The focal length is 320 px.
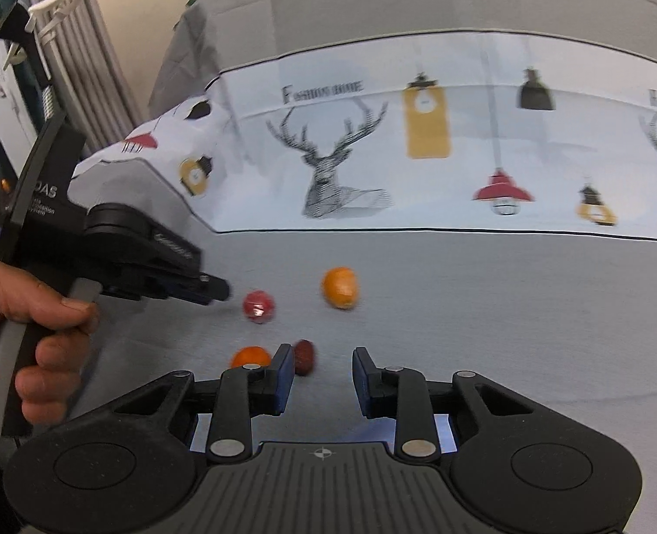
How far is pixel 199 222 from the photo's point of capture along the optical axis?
0.46 metres

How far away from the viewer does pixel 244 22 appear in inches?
16.57

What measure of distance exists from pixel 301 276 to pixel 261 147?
27.5 cm

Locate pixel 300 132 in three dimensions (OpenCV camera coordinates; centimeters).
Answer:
(-4.5, -21.4, 48.7)

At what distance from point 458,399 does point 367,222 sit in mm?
334

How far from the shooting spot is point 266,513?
0.120 ft

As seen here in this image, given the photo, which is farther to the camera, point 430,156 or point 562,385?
point 430,156

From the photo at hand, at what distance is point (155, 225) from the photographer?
0.17 m

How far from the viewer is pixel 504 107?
363mm

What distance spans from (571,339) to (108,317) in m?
0.52

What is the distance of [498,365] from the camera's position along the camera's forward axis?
0.23 metres

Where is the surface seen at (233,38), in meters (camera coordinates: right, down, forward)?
(-0.160, -0.390, 0.435)

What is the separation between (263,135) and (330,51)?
0.18 m

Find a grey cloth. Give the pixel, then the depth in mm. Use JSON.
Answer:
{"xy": [499, 311], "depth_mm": 263}

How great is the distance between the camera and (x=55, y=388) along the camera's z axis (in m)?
0.13

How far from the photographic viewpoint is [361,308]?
0.31 metres

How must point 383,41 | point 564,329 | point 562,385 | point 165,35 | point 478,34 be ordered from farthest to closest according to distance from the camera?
1. point 165,35
2. point 383,41
3. point 478,34
4. point 564,329
5. point 562,385

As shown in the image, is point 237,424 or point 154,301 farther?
point 154,301
